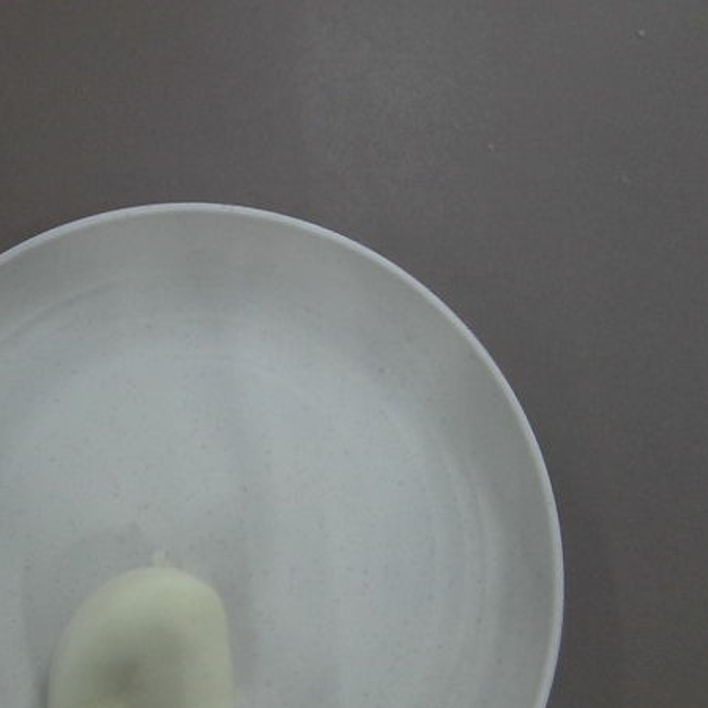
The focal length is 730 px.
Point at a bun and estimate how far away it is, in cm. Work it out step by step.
Position in the image: (139, 661)
Endpoints: (54, 658), (231, 658)
Size in pixels = 231 − 54 = 177 px
Real size ≈ 5.0 cm
Distance = focal length × real size / size in pixels = 730 × 5.0 / 177 = 20.6 cm
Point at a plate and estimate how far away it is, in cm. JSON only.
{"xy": [218, 394], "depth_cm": 22.8}
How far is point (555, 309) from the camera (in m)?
0.251
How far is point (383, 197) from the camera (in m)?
0.255
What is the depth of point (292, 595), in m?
0.216
